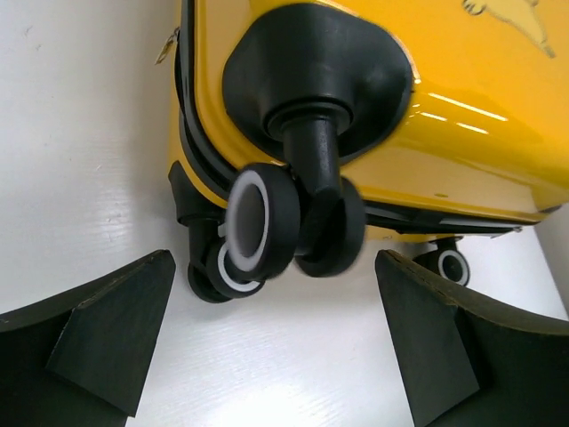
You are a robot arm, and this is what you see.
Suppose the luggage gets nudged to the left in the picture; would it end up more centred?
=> yes
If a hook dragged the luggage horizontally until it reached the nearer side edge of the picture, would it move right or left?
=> right
